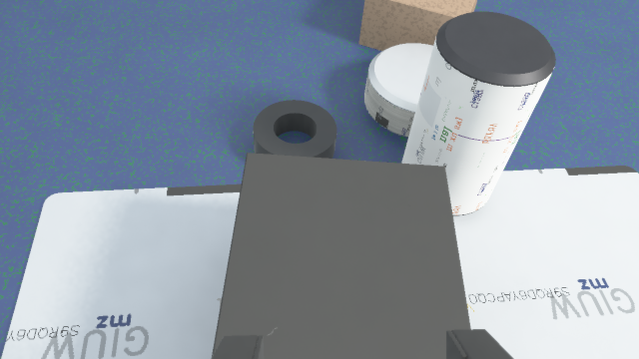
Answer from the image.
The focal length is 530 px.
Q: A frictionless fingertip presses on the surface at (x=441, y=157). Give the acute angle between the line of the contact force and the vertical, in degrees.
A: 90
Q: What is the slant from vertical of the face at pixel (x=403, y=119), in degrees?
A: 0
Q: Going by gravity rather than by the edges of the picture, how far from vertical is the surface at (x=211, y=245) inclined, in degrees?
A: 90
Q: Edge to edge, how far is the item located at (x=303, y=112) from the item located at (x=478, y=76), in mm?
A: 50
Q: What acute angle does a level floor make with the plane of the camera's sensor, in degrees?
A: 40
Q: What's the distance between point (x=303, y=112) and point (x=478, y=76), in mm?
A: 155
